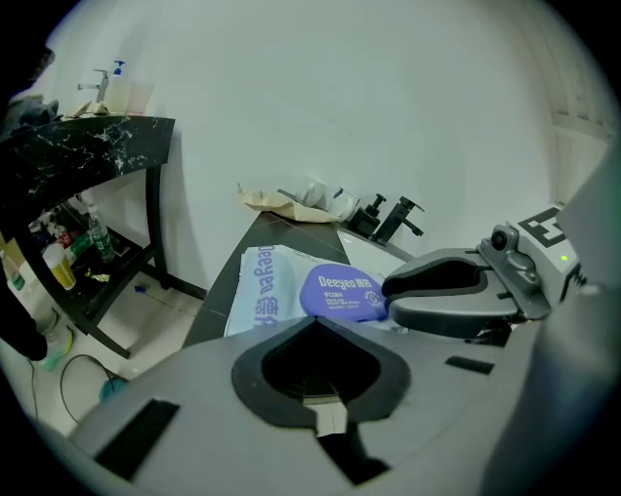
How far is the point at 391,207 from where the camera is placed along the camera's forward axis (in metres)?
0.493

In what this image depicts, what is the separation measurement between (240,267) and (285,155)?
0.385 m

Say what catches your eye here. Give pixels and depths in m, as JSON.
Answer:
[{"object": "black tap", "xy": [393, 215], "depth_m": 0.467}, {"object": "pack", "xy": [263, 286], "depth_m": 0.112}]

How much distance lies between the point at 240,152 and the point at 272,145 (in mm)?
101

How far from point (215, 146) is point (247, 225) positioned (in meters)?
0.281

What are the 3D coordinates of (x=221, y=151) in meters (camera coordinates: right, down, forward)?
(-0.274, -0.294, 0.362)

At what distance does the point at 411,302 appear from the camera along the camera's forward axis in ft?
0.301

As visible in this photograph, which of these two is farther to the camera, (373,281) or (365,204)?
(365,204)

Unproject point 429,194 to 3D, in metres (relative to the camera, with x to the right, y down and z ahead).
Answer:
(0.468, -0.210, 0.468)

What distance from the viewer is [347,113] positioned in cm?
32.6

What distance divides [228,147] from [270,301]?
0.477 m

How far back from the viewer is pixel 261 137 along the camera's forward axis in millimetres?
353

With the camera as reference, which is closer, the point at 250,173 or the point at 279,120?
the point at 279,120

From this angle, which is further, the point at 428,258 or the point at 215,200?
the point at 215,200

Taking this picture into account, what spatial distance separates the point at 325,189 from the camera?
455 millimetres

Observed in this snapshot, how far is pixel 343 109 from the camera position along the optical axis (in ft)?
1.049

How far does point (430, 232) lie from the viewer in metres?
0.567

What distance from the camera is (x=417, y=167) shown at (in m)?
0.412
